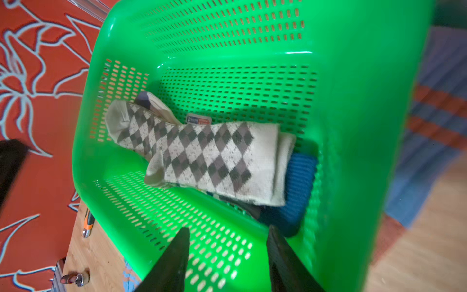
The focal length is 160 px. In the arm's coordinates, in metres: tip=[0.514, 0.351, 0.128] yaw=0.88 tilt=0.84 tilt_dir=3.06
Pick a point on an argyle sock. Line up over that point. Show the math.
Argyle sock: pixel (202, 153)
Going straight down, the gripper lands at: (273, 213)
Error right in the picture ≈ -0.082 m
Error up in the picture ≈ 0.058 m
Picture right, in the arm's axes = (cos(yaw), sin(yaw)) = (cos(0.88), sin(0.88)) = (0.637, 0.771)
Picture up, in the arm's axes = (-sin(yaw), cos(yaw)) = (-0.771, 0.637)
Move = error right × picture right + error up × picture up = -0.082 × (0.637, 0.771) + 0.058 × (-0.771, 0.637) = (-0.097, -0.026) m
Target = tip + move = (0.514, 0.351) + (-0.097, -0.026) = (0.417, 0.325) m
Distance to move = √((-0.097)² + (-0.026)²) = 0.100 m
Lined up before the move (within 0.02 m)? 0.100 ≥ 0.02, so no
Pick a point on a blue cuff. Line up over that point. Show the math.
Blue cuff: pixel (300, 181)
Going straight down, the gripper lands at: (273, 213)
Error right in the picture ≈ 0.027 m
Error up in the picture ≈ 0.029 m
Picture right, in the arm's axes = (cos(yaw), sin(yaw)) = (cos(0.88), sin(0.88)) = (0.637, 0.771)
Picture up, in the arm's axes = (-sin(yaw), cos(yaw)) = (-0.771, 0.637)
Move = error right × picture right + error up × picture up = 0.027 × (0.637, 0.771) + 0.029 × (-0.771, 0.637) = (-0.005, 0.039) m
Target = tip + move = (0.514, 0.351) + (-0.005, 0.039) = (0.509, 0.390) m
Distance to move = √((-0.005)² + 0.039²) = 0.039 m
Lined up before the move (within 0.02 m)? 0.039 ≥ 0.02, so no
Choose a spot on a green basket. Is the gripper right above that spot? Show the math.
Green basket: pixel (228, 31)
Going straight down, the gripper lands at: (273, 213)
Error right in the picture ≈ -0.039 m
Error up in the picture ≈ 0.193 m
Picture right, in the arm's axes = (cos(yaw), sin(yaw)) = (cos(0.88), sin(0.88)) = (0.637, 0.771)
Picture up, in the arm's axes = (-sin(yaw), cos(yaw)) = (-0.771, 0.637)
Move = error right × picture right + error up × picture up = -0.039 × (0.637, 0.771) + 0.193 × (-0.771, 0.637) = (-0.174, 0.093) m
Target = tip + move = (0.514, 0.351) + (-0.174, 0.093) = (0.340, 0.444) m
Distance to move = √((-0.174)² + 0.093²) = 0.197 m
Lined up (within 0.02 m)? 0.197 ≥ 0.02, so no
